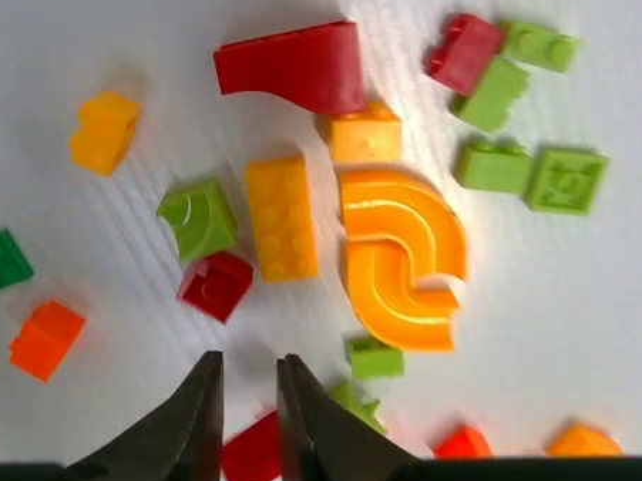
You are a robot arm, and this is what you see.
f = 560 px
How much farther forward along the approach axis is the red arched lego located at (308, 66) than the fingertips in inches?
1.4 inches

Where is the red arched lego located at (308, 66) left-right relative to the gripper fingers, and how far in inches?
Right 0.5 inches

